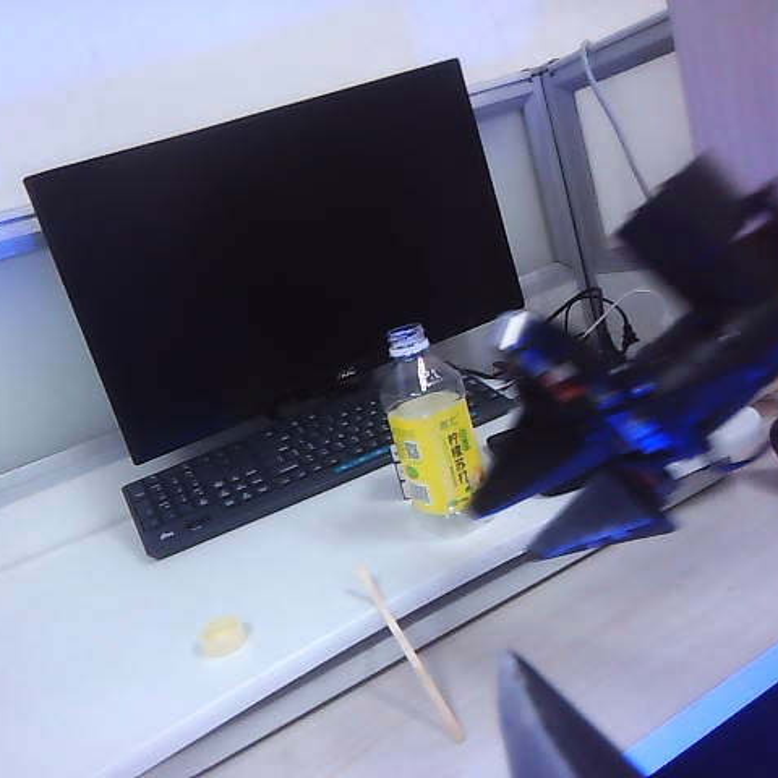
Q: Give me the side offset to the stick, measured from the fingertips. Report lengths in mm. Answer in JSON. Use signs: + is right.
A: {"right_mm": 111}
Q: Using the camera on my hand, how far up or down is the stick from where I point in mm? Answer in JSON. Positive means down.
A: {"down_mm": 341}
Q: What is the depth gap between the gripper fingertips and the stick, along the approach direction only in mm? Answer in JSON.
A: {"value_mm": 255}
